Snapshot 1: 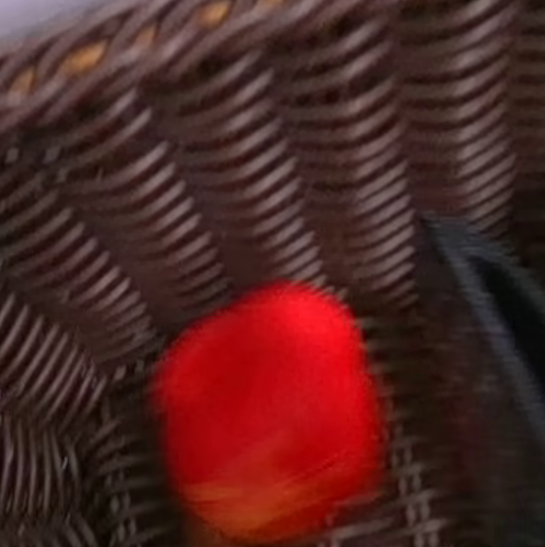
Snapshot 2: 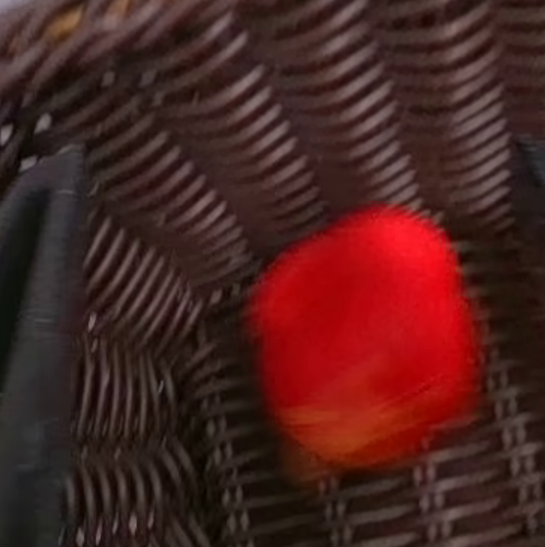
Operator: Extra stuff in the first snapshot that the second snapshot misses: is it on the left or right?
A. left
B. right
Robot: B. right
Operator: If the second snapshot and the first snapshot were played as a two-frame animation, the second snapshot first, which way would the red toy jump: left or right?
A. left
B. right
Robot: A. left
